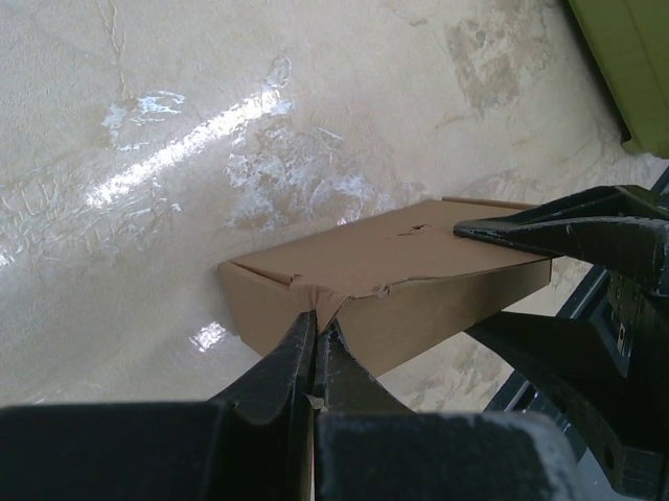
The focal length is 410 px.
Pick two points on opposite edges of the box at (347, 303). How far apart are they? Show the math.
Actual span ≈ 15.3 cm
Endpoints: (240, 337), (519, 251)
Apparent span = √((519 − 240)² + (337 − 251)²) = 292 px
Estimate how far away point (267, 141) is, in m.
0.257
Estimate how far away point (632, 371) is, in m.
0.166
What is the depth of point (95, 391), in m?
0.215
